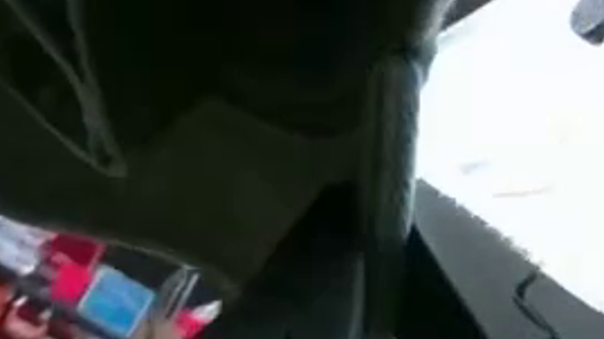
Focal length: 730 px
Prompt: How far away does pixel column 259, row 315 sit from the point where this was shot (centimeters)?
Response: 6.6 cm

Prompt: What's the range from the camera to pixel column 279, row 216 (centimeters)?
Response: 12.9 cm

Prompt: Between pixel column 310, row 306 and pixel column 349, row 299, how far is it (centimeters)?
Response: 0.4 cm

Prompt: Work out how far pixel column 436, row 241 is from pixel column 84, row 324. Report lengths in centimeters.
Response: 242.7 cm

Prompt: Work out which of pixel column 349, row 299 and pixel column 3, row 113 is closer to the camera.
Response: pixel column 349, row 299

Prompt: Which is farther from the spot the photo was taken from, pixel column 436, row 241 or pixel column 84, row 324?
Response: pixel column 84, row 324

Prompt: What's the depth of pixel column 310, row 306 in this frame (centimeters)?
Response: 6.8 cm

